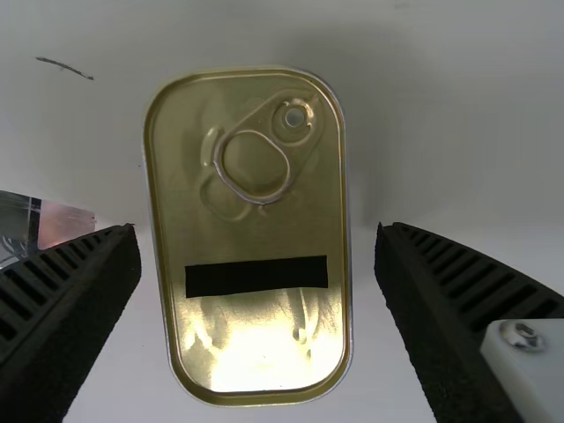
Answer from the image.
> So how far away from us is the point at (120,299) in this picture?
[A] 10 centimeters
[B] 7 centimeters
A
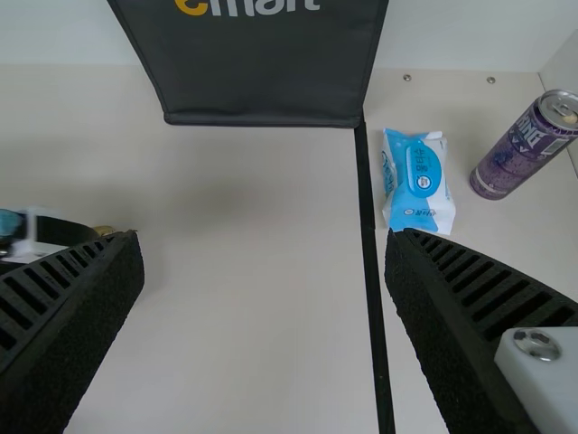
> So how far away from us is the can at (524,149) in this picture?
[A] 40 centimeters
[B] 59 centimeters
A
